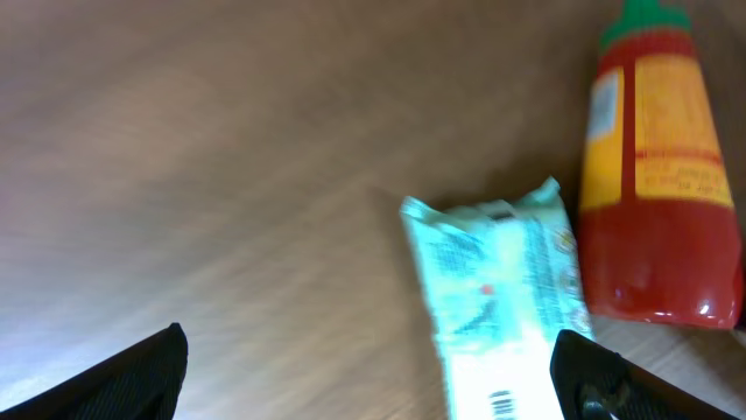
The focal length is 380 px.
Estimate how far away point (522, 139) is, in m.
0.223
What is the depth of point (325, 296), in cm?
20.7
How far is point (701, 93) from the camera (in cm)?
18.7
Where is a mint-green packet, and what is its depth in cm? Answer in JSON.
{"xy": [493, 249], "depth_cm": 18.7}
